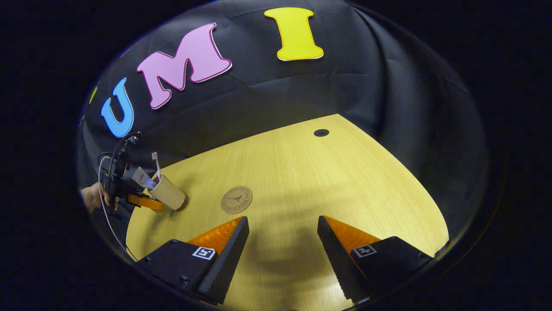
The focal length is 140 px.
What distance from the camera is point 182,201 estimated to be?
0.331 m

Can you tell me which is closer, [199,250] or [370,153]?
[199,250]

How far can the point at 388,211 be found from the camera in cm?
17.8

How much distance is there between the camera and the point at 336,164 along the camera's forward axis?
0.320m

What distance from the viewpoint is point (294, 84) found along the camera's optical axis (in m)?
0.424

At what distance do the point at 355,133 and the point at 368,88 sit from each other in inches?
10.80

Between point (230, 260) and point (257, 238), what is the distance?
0.168m

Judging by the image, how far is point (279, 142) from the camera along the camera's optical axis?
486 millimetres

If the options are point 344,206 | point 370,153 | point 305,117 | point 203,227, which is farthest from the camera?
point 305,117

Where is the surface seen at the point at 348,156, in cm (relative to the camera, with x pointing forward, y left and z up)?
(32.9, -18.9, 1.0)

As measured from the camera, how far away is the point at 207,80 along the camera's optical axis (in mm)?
356

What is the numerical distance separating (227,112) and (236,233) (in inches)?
19.02

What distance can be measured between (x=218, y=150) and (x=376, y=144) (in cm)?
60.5

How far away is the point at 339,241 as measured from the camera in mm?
87

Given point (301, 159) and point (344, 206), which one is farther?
point (301, 159)

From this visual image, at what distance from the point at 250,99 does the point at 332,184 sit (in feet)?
1.343

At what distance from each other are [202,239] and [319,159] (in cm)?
32.9

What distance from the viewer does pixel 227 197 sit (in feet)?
1.107

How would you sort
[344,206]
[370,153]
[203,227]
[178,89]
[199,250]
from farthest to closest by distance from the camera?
[178,89]
[370,153]
[203,227]
[344,206]
[199,250]

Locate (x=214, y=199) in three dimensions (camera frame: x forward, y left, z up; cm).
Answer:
(34.2, 17.3, -12.5)

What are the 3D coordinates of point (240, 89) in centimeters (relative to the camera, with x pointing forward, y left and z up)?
(41.2, 12.6, 27.6)

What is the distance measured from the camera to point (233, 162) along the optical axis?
0.465m

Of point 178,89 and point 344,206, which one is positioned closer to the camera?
point 344,206
